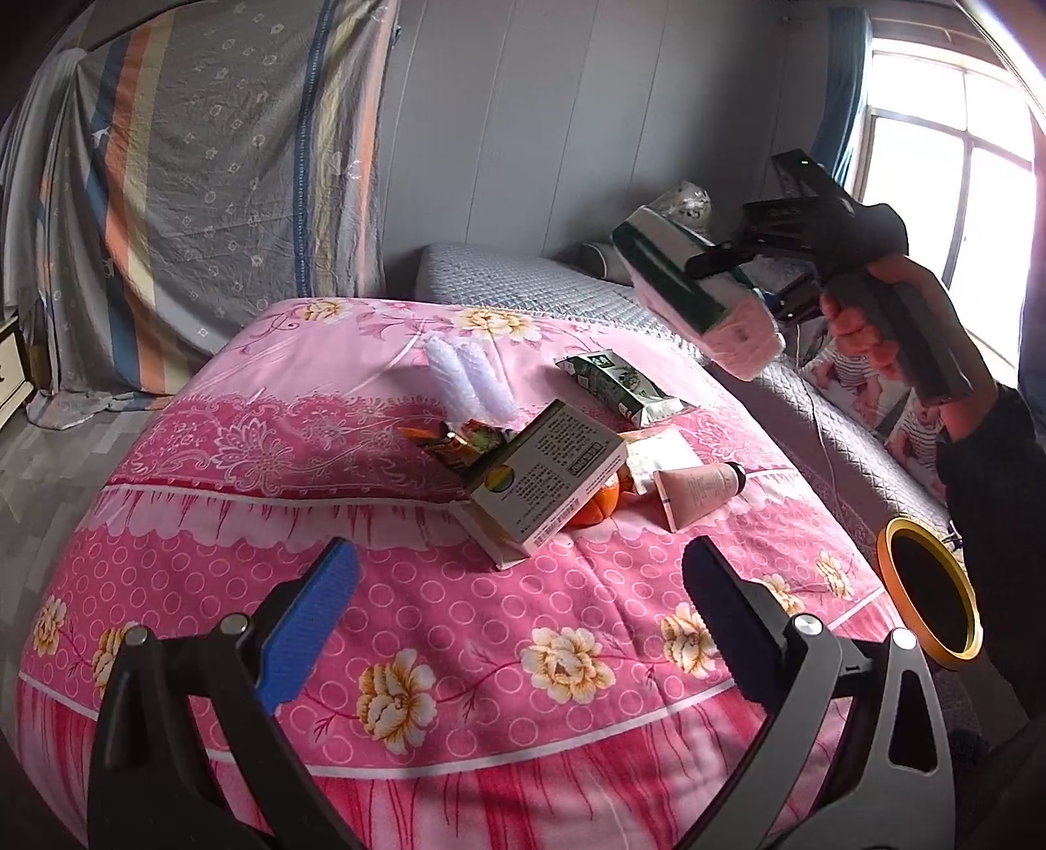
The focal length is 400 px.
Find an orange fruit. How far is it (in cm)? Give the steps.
Position in the image: (598, 507)
Edge pixels: (579, 528), (620, 485)
Span in the image = √((620 - 579)² + (528 - 485)²) = 59 px
Actual span ≈ 4.5 cm
Depth = focal length × actual span / span in the image = 400 × 4.5 / 59 = 30.5 cm
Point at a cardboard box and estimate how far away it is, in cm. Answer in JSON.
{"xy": [542, 484], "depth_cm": 25.2}
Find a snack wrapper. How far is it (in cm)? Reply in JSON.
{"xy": [457, 441], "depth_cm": 26.4}
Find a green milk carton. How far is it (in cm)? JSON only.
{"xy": [621, 386], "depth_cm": 40.9}
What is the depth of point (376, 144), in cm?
112.2
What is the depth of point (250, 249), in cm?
104.6
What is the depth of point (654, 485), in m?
0.316
